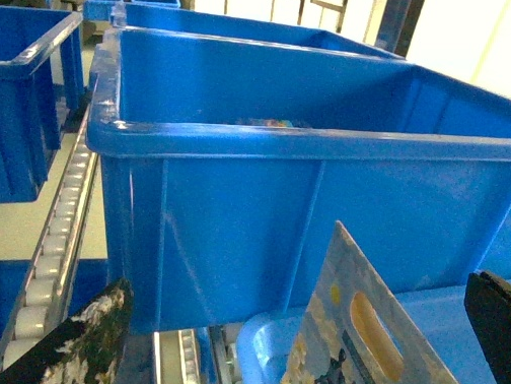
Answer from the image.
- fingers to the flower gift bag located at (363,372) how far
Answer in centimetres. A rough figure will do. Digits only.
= 11
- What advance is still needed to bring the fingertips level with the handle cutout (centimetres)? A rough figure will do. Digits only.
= 5
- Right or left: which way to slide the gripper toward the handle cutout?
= right
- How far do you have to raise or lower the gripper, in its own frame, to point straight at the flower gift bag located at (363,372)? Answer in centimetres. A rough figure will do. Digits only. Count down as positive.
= 10
